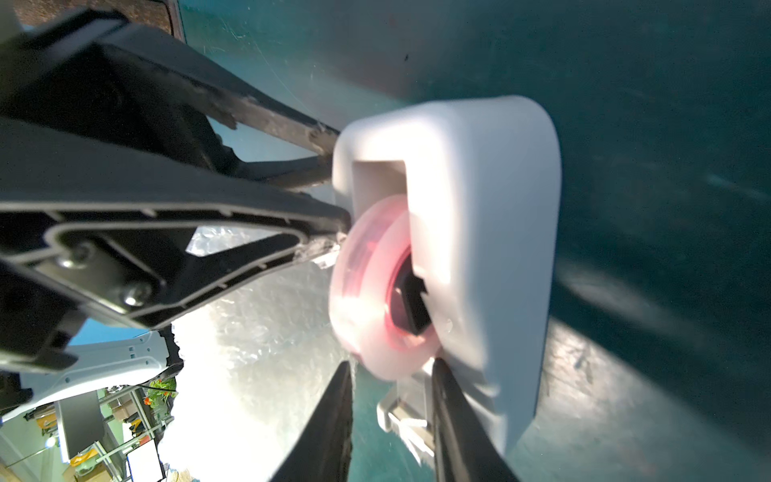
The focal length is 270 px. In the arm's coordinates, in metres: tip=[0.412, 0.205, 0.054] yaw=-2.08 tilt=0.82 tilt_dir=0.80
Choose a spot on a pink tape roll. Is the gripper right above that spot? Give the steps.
Pink tape roll: pixel (389, 350)
Spot straight below the gripper: (410, 367)
Offset right in the image ~ 0.009 m (measured in the arm's xy plane; from this camera angle, the point appears left of the landing spot)
Offset up in the image ~ 0.022 m
Image right, in the arm's axes = (cos(yaw), sin(yaw)) = (cos(-2.08), sin(-2.08)) = (-0.487, -0.873)
Image up, in the arm's axes = (-sin(yaw), cos(yaw)) = (0.873, -0.487)
Move = offset right * image right + offset up * image up = 0.009 * (-0.487, -0.873) + 0.022 * (0.873, -0.487) = (0.015, -0.019) m
Goal = tip + move = (0.412, 0.205) + (0.015, -0.019) = (0.427, 0.186) m
Length of the move = sqrt(0.015**2 + (-0.019)**2) = 0.024 m
Lined up (within 0.02 m)? 0.024 >= 0.02, so no
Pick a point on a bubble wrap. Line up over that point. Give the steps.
Bubble wrap: pixel (261, 350)
Spot straight below the gripper: (410, 367)
Offset right in the image ~ -0.072 m
Offset up in the image ~ -0.016 m (measured in the arm's xy plane; from this camera angle, the point appears above the landing spot)
Image right, in the arm's axes = (cos(yaw), sin(yaw)) = (cos(-2.08), sin(-2.08)) = (-0.487, -0.873)
Image up, in the arm's axes = (-sin(yaw), cos(yaw)) = (0.873, -0.487)
Move = offset right * image right + offset up * image up = -0.072 * (-0.487, -0.873) + (-0.016) * (0.873, -0.487) = (0.021, 0.071) m
Goal = tip + move = (0.412, 0.205) + (0.021, 0.071) = (0.433, 0.276) m
Length of the move = sqrt(0.021**2 + 0.071**2) = 0.074 m
Lined up before moving (within 0.02 m)? 0.074 >= 0.02, so no
